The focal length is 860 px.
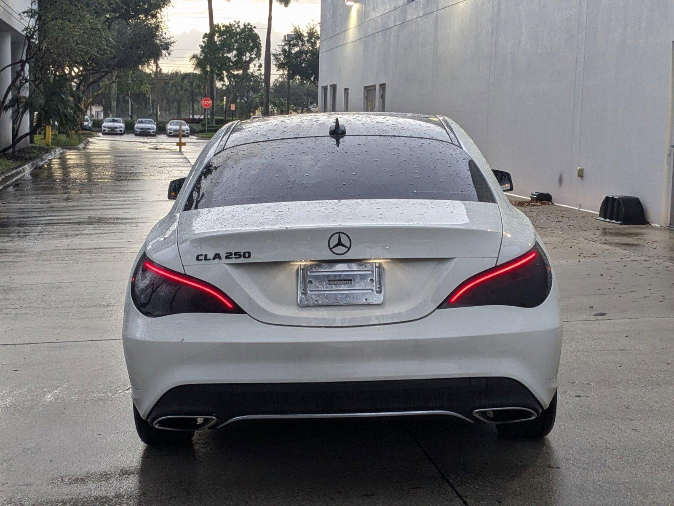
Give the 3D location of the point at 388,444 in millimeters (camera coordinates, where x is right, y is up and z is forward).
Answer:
(250, -934, 4188)

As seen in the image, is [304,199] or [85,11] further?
[85,11]

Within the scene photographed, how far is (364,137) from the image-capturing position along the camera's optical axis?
4.57 m

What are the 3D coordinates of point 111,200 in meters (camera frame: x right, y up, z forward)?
(-4.47, 1.04, 16.98)

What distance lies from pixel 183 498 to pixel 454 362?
1.28m

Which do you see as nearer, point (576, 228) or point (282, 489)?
point (282, 489)

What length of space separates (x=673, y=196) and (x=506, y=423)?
9.45 m

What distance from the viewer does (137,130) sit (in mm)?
63875

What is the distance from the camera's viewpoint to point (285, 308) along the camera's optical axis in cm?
341

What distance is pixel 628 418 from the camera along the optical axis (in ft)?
14.9

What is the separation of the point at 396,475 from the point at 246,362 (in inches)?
37.0

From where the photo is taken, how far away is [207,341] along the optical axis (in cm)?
338

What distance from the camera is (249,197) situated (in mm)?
4020

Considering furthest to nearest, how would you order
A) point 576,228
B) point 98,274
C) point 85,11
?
1. point 85,11
2. point 576,228
3. point 98,274

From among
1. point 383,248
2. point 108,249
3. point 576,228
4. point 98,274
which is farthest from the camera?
point 576,228

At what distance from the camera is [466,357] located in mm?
3393

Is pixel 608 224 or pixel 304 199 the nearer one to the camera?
pixel 304 199

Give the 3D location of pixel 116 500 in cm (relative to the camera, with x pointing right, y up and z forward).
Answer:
(-92, -103, 357)

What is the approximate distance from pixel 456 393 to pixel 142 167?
2503 cm

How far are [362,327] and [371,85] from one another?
28822 mm

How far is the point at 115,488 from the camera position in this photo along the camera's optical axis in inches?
145

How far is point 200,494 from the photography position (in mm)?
3623

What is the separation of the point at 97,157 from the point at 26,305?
86.0 ft
